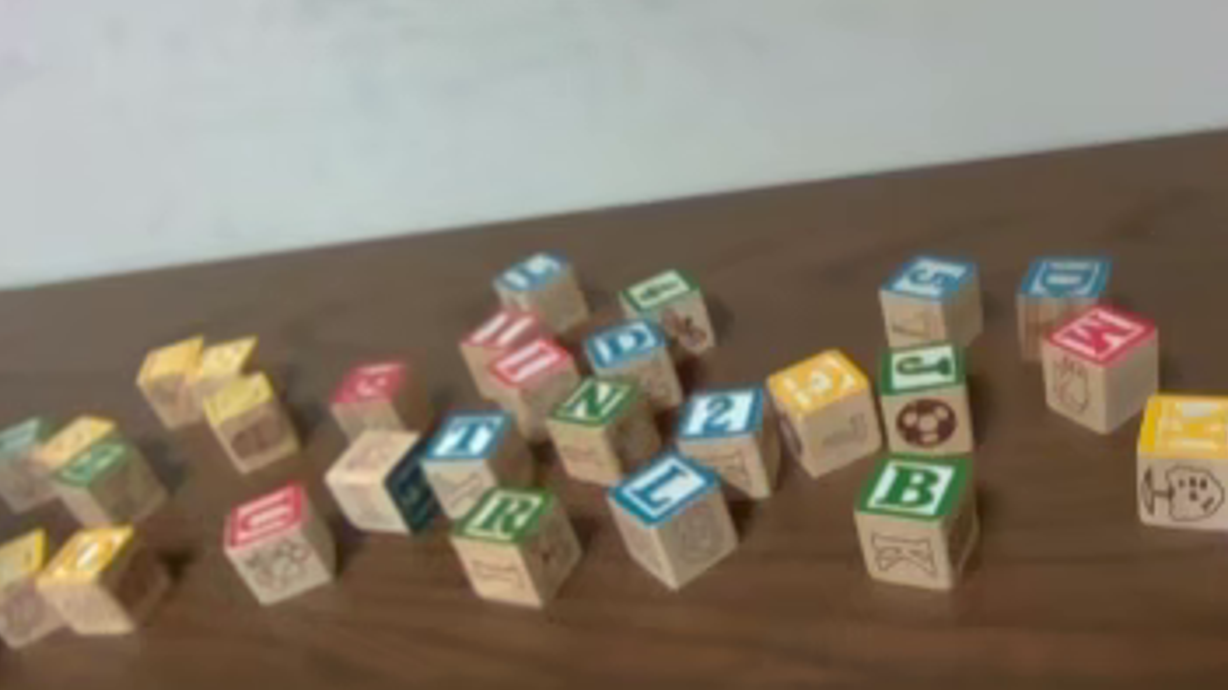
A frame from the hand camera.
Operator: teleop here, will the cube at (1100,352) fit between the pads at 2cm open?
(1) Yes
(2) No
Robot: (2) No
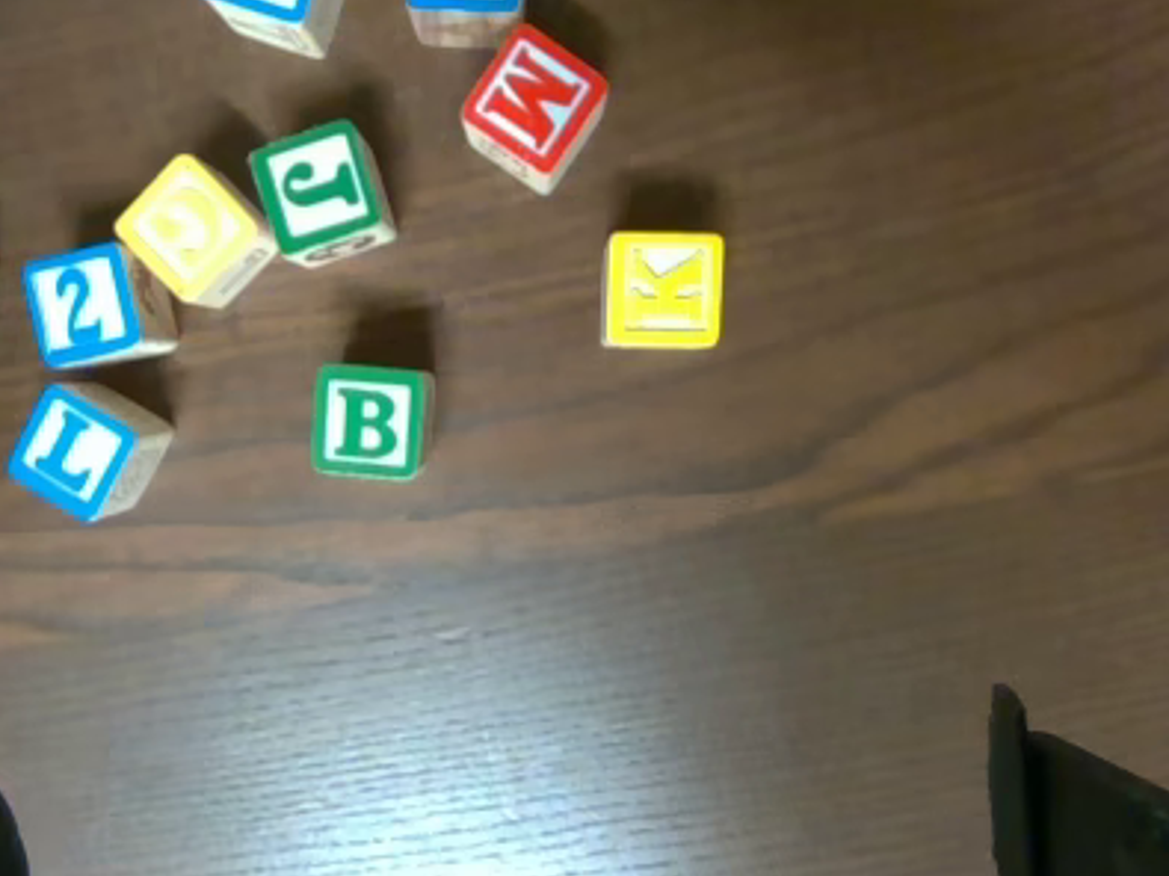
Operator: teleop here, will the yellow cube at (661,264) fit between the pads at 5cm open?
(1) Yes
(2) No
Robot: (1) Yes
